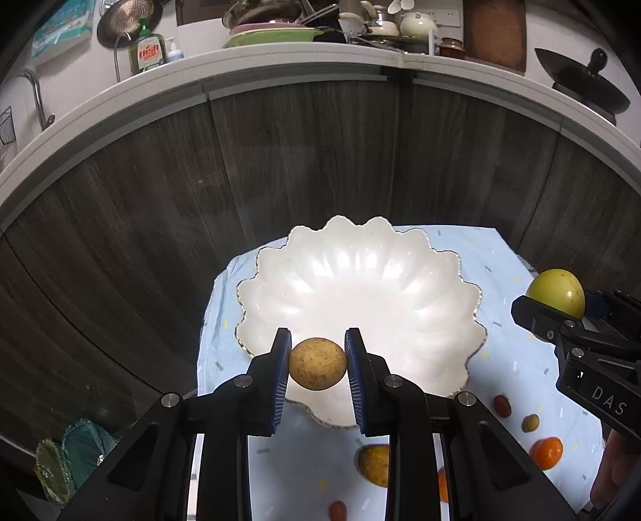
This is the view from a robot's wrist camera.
(1) Depth-wise, how much farther is point column 384, row 157 than point column 222, row 101?
A: 287 mm
B: 583 mm
Solution: A: 287 mm
(2) Depth-wise, how much farther is point column 359, row 88 than point column 301, row 483?
A: 758 mm
B: 217 mm
C: 405 mm
Solution: B: 217 mm
(3) Depth-wise, how much farther is point column 441, row 246 than point column 273, row 369?
A: 158 mm
B: 317 mm
Solution: B: 317 mm
(4) Point column 222, row 101 from point column 441, row 246, distance?
A: 115 mm
B: 223 mm
C: 432 mm
D: 839 mm
Solution: C: 432 mm
(5) How far does point column 321, row 350 lie from the point of view of this shot?
A: 103 mm
B: 192 mm
Solution: A: 103 mm
(6) What is the true 3D distance from point column 359, row 88 to point column 273, row 369?
A: 176 mm
B: 904 mm
C: 523 mm
D: 303 mm
Solution: C: 523 mm
